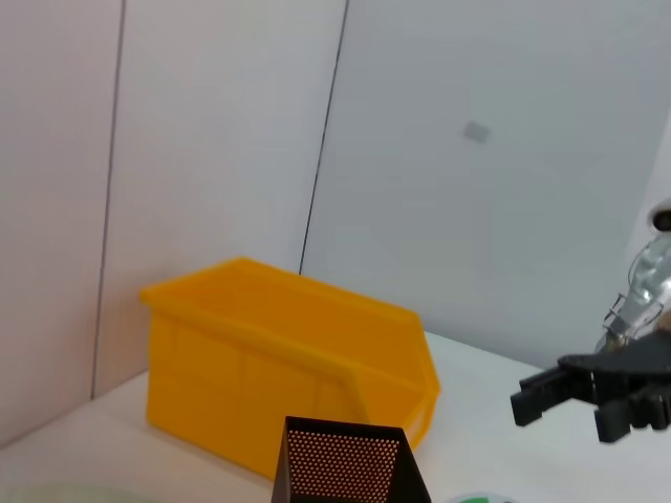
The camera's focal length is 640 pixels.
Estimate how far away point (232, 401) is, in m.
0.48
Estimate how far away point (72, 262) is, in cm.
49.2
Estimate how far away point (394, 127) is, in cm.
82.6
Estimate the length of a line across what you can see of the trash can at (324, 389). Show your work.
True span ≈ 24.3 cm
Opposite edges: (150, 334), (431, 424)
Apparent span = √((431 - 150)² + (424 - 334)²) = 295 px
